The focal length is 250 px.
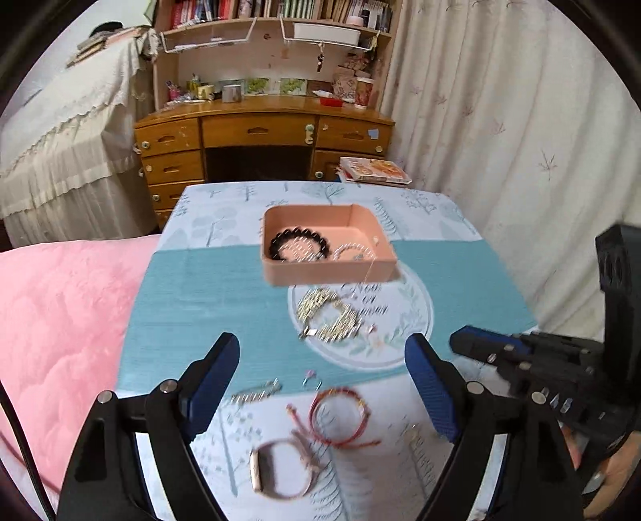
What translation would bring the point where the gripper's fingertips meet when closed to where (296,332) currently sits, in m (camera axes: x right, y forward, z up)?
(-0.027, 0.154, -0.037)

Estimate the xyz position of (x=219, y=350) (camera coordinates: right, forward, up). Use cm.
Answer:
(-4.2, 9.4, -3.3)

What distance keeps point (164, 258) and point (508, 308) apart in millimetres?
592

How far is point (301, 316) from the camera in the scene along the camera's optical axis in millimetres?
299

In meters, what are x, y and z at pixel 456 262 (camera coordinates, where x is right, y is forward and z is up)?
(0.255, 0.407, 0.019)

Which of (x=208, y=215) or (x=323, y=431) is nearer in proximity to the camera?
(x=323, y=431)

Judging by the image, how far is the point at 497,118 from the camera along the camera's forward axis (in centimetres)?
44.6

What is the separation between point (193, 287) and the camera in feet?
1.007

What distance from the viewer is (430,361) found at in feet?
0.291

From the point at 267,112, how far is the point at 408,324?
950 millimetres

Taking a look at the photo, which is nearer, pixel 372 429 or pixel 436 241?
pixel 372 429

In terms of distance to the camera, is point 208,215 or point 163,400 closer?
point 163,400

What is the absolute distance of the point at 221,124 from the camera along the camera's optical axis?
839 mm

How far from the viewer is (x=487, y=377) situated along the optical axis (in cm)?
25.8

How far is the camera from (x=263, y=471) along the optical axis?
0.569 ft

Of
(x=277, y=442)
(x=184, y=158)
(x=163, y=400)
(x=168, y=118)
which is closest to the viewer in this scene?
(x=163, y=400)

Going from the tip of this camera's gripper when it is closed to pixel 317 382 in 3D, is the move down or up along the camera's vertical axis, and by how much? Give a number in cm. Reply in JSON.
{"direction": "down", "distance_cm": 8.3}

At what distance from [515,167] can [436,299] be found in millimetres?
398

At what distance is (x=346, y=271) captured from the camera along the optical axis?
1.054 feet

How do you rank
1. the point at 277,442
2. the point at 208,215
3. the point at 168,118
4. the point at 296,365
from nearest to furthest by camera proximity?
the point at 277,442 → the point at 296,365 → the point at 208,215 → the point at 168,118

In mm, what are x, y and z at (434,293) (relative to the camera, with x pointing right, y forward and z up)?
(177, 349, -33)

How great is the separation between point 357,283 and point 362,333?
7.9 cm

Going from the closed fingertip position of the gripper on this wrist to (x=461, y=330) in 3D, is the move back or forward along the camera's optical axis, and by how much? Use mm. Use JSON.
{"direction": "forward", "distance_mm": 24}

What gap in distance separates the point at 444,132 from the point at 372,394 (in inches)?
32.90

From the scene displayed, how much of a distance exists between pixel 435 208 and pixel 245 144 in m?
0.818

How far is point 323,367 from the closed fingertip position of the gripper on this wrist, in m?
0.146

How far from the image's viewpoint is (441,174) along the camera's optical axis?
75.1 cm
